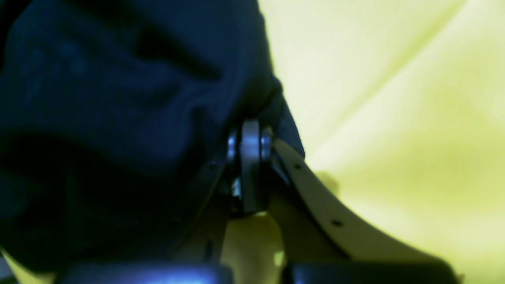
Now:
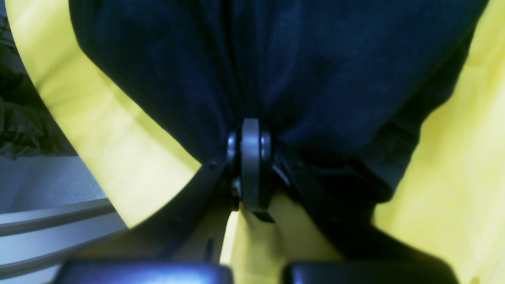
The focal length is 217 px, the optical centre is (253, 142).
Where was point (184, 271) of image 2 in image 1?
on the gripper
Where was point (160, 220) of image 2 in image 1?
on the gripper
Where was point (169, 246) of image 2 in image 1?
on the gripper
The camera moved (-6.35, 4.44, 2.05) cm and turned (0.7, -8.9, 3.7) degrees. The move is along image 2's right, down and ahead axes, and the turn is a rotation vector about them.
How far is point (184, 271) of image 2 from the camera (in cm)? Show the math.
Match in image 1: it moves with the camera, so can't triangulate
Depth ≈ 3.5 cm
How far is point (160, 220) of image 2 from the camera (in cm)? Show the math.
Match in image 1: it moves with the camera, so can't triangulate
Depth ≈ 5.7 cm
